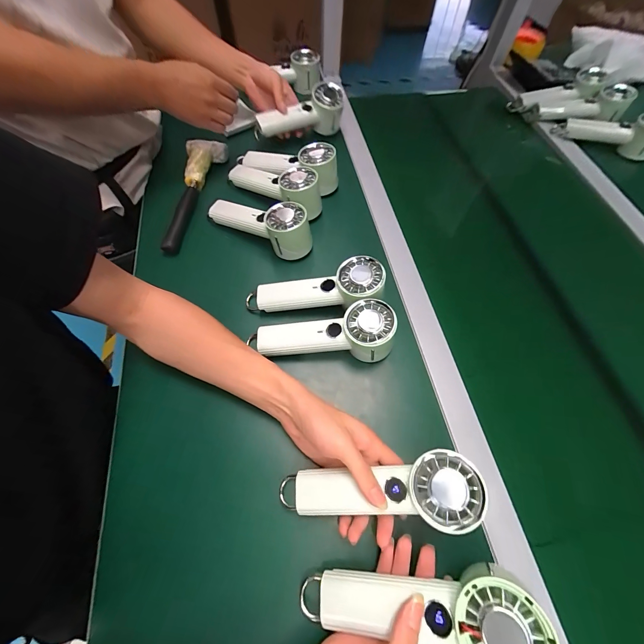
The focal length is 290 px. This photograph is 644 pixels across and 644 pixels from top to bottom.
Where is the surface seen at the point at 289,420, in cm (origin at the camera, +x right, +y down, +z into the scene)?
(-3.5, 10.6, 31.6)

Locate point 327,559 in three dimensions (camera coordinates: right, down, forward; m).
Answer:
(0.006, 0.246, 0.305)

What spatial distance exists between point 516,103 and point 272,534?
98.1 cm

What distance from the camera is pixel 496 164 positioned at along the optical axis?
877 millimetres

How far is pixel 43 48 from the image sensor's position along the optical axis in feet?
1.069

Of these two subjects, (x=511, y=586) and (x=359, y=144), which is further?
(x=359, y=144)

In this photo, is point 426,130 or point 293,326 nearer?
point 293,326

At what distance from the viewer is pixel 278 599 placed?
0.955ft

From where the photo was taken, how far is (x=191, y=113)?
440 millimetres

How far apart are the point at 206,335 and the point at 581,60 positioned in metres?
1.228

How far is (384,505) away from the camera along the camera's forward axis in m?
0.270

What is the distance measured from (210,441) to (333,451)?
0.191 m

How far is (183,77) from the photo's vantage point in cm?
40.4

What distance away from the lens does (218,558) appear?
32.2cm

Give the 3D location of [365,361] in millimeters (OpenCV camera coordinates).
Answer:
(58, 53, 392)

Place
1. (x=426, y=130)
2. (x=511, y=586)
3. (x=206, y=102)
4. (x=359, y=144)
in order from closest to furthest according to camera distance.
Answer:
(x=511, y=586), (x=206, y=102), (x=359, y=144), (x=426, y=130)

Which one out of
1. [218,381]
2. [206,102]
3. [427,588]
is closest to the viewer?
[427,588]

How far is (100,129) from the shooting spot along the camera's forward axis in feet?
1.382

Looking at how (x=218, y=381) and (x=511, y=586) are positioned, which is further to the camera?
(x=218, y=381)

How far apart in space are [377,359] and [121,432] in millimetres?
340

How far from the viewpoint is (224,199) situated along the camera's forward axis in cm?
49.1

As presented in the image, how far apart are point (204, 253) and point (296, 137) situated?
1.013 ft

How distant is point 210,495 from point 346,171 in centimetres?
56.4
